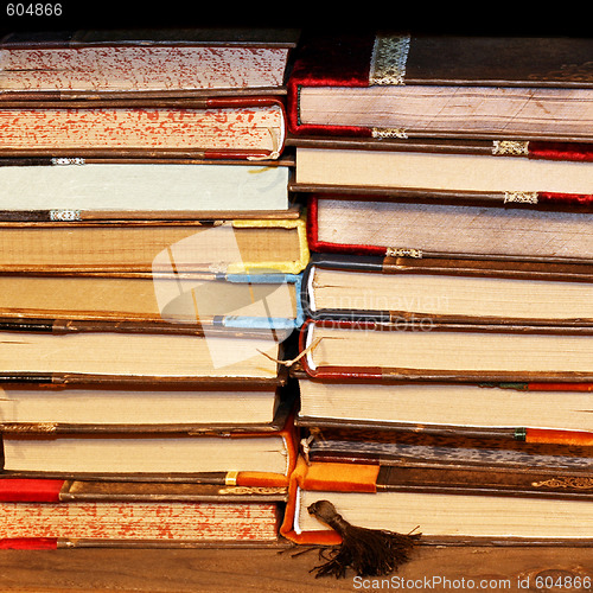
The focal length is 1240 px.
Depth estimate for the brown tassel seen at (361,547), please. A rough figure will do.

Depth: 85 cm.

